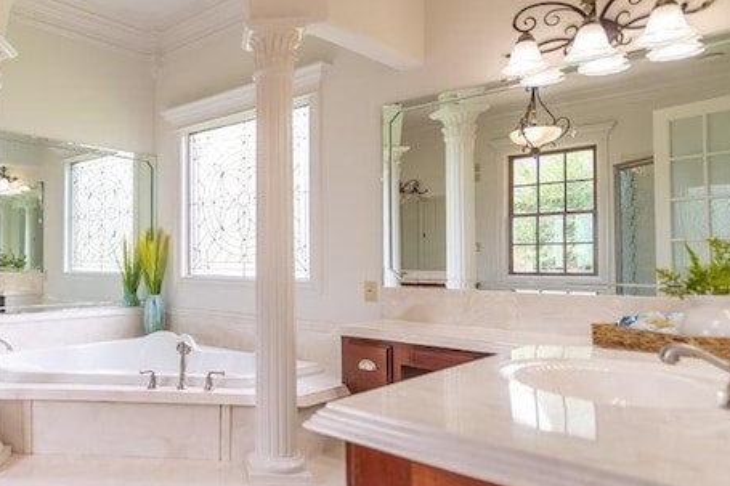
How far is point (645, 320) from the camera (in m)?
1.748
